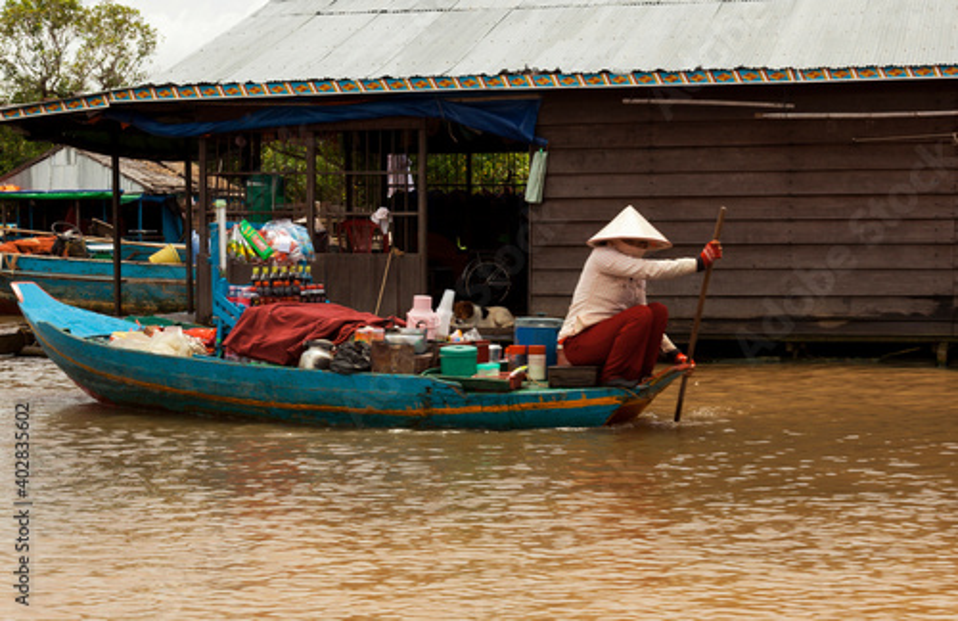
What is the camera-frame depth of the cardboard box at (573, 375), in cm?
989.1
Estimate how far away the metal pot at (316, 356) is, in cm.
1053.9
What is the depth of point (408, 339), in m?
10.328
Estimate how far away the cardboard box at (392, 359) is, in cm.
1023.4
